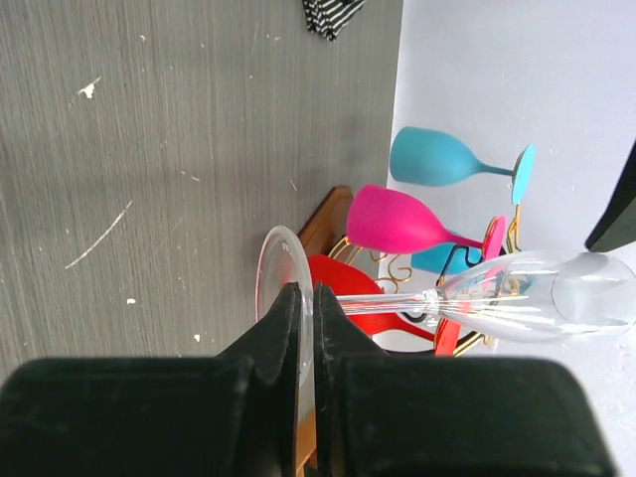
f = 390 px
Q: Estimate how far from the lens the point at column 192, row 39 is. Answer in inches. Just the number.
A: 14.6
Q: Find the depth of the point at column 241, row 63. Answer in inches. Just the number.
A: 16.9
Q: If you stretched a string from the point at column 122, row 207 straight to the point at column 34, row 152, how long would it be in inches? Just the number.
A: 3.2
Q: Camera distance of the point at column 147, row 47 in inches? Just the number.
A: 13.3
